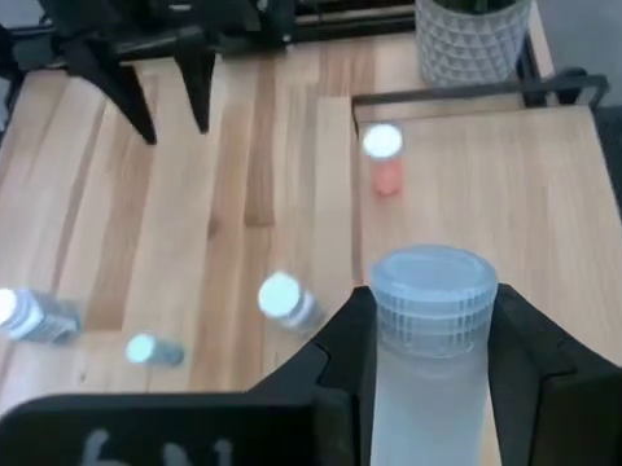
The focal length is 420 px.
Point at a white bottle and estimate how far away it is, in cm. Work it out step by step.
Position in the image: (26, 315)
Endpoints: (26, 339), (32, 291)
Size in pixels = sqrt((32 - 26)^2 + (339 - 291)^2) = 48 px
Actual size ≈ 4.9 cm
Depth = focal length * actual size / size in pixels = 420 * 4.9 / 48 = 42.9 cm
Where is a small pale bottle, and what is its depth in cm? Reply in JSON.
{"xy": [384, 135], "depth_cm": 29.4}
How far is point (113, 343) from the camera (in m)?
0.465
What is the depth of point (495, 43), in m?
0.456
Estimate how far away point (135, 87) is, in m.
0.363
